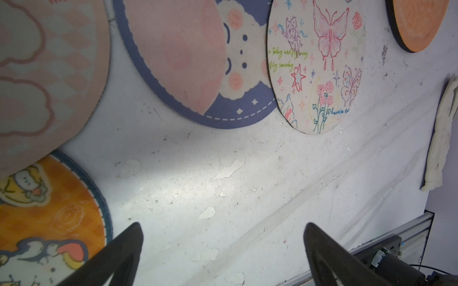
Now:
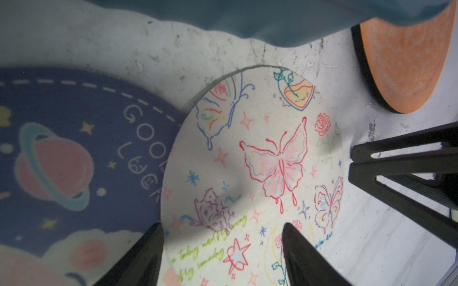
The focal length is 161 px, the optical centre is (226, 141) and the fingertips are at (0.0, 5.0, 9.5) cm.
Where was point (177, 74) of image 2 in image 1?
out of view
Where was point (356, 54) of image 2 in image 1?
out of view
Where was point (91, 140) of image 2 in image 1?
out of view
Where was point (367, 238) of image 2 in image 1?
[368, 137]
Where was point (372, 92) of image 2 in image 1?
[390, 21]
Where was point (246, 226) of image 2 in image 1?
[305, 61]
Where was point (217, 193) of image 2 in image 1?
[297, 23]
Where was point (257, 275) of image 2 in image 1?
[304, 104]
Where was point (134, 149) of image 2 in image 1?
out of view
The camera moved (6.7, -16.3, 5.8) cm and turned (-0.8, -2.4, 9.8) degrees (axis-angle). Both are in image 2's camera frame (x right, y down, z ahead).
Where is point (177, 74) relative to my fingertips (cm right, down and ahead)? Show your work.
In image 1: out of view, so can't triangulate
Depth ≈ 9.2 cm
Right of the camera ≈ -2.8 cm
Down from the camera ≈ -3.6 cm
Offset = (right, down, depth) - fingertips = (-2.8, -3.6, 9.2) - (0.0, 5.0, 9.5) = (-2.8, -8.6, -0.3) cm
Would the fingertips close on that exact spot? no
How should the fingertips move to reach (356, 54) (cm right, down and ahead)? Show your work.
In image 1: out of view, so can't triangulate
Depth ≈ 15.4 cm
Right of the camera ≈ 12.6 cm
Down from the camera ≈ -7.8 cm
Offset = (right, down, depth) - fingertips = (12.6, -7.8, 15.4) - (0.0, 5.0, 9.5) = (12.6, -12.8, 5.9) cm
Would the fingertips close on that exact spot? no
